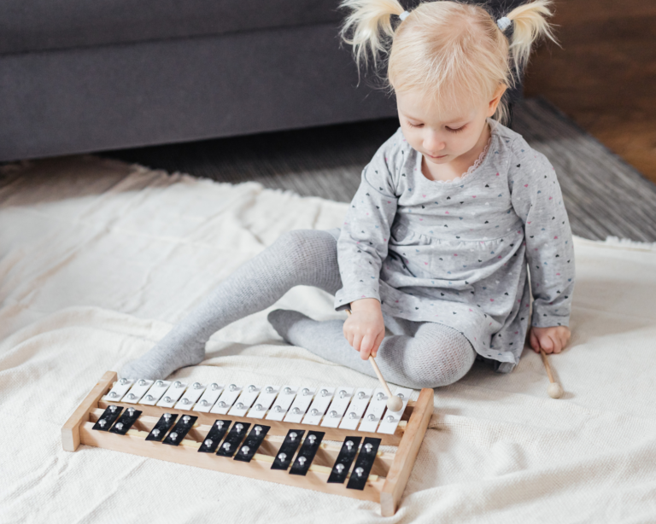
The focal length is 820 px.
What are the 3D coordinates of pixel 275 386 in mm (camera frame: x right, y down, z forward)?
(-64, 150, 996)

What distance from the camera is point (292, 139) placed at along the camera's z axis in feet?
5.73

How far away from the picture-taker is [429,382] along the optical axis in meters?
0.97

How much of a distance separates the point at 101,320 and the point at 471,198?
21.8 inches

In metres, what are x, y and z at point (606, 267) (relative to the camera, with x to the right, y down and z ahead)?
(0.42, 0.01, 1.26)

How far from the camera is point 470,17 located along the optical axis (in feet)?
2.93

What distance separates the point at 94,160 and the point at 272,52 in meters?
0.44

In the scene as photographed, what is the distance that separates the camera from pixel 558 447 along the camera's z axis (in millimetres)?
906

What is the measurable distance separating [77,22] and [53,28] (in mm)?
41

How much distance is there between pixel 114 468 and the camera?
3.00 feet

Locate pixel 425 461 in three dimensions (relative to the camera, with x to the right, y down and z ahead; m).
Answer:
(0.11, 0.22, 0.90)

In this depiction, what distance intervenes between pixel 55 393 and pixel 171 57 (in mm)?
697

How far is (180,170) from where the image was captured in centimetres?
164

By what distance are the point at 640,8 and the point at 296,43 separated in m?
1.34

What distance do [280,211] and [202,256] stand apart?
0.19 metres

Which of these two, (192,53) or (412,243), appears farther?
(192,53)

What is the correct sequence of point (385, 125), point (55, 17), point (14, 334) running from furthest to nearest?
point (385, 125) > point (55, 17) > point (14, 334)

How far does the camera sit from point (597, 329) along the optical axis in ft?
3.64

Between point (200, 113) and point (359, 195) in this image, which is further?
point (200, 113)

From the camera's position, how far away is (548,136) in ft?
5.60

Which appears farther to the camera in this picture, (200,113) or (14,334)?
(200,113)

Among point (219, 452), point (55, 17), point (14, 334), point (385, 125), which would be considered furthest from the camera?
point (385, 125)

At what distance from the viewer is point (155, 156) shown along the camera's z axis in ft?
5.56
